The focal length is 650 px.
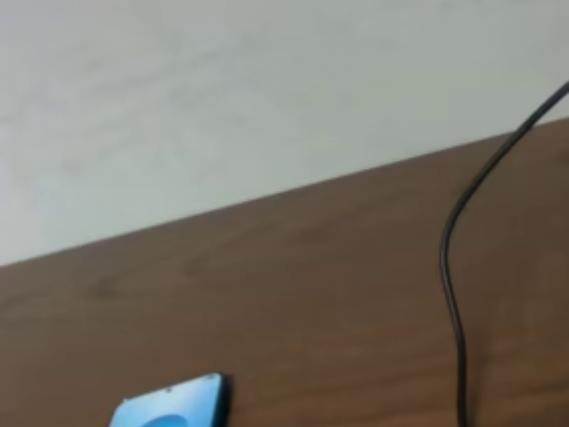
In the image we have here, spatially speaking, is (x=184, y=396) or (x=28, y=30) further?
(x=28, y=30)

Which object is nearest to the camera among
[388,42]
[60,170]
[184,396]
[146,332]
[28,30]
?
[184,396]

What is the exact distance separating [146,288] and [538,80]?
0.384 m

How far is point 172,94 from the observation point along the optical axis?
2.022 feet

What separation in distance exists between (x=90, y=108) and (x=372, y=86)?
0.256 m

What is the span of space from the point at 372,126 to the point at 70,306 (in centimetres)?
30.5

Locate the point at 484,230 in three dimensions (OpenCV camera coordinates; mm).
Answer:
(145, 12, 454)

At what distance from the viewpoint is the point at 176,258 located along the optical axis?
0.600 m

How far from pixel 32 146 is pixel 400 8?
365 millimetres

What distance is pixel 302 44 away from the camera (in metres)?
0.577

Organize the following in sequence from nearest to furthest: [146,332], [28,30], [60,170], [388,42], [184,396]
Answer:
[184,396], [146,332], [388,42], [28,30], [60,170]

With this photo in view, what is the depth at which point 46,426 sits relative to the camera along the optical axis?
1.467 ft

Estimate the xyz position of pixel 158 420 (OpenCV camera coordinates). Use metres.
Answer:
(-0.073, 0.124, 0.402)

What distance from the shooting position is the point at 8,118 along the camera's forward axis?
653mm

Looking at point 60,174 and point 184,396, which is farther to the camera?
point 60,174

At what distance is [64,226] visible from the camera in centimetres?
70.0

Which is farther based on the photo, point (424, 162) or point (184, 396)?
point (424, 162)

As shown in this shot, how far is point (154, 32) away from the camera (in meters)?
0.593

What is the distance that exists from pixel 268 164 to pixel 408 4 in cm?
19.6

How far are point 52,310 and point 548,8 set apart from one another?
0.494m

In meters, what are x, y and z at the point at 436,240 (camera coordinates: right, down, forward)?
(0.112, 0.020, 0.467)

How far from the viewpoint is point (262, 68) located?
0.592 meters

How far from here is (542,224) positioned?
43.1 cm
